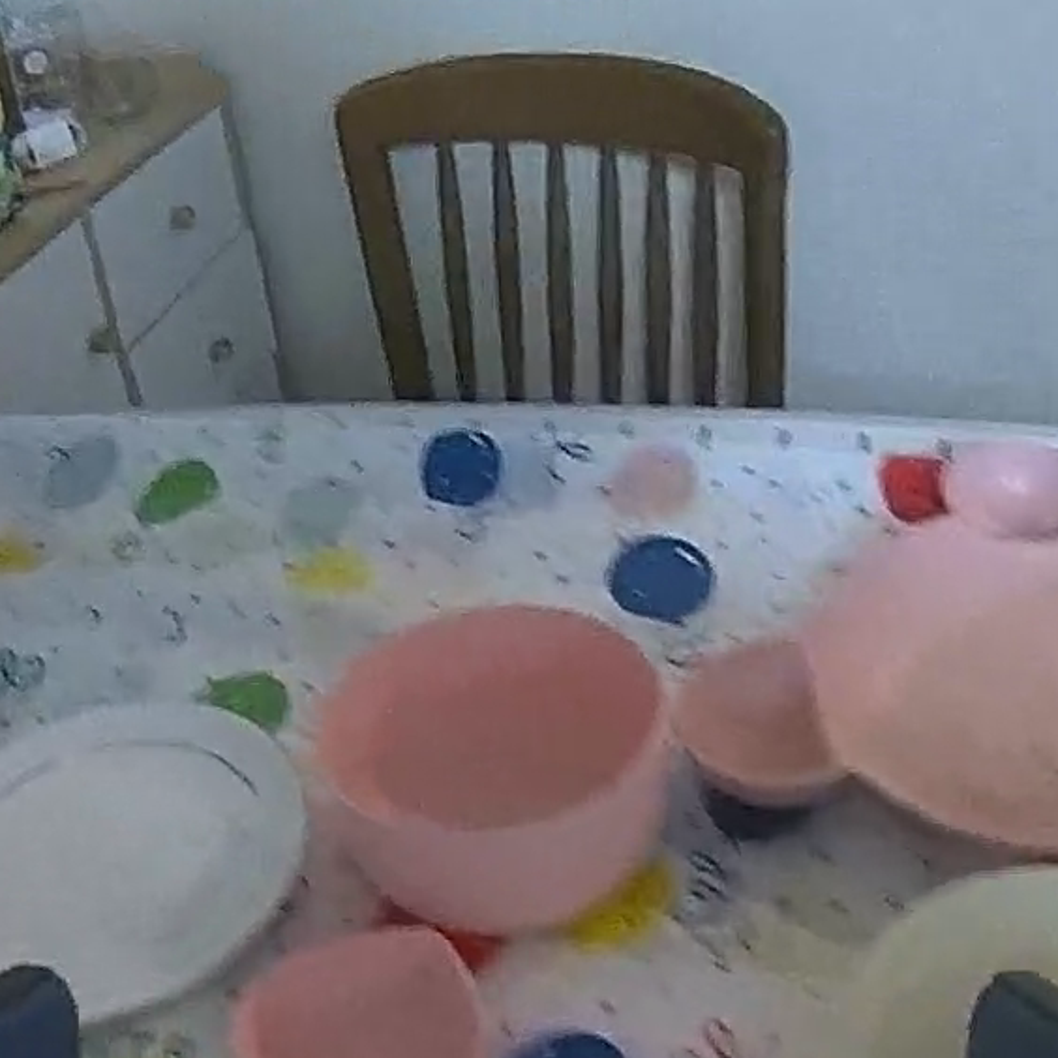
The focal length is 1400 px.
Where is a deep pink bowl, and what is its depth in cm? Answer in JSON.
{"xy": [492, 768], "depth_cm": 46.9}
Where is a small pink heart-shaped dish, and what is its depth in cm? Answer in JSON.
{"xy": [355, 1032], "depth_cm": 39.2}
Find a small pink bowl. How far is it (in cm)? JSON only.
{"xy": [756, 723], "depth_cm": 47.7}
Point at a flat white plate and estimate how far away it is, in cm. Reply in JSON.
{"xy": [111, 854], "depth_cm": 48.1}
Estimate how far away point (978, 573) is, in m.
0.536
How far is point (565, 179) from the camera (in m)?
1.255
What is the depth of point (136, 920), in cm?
45.3
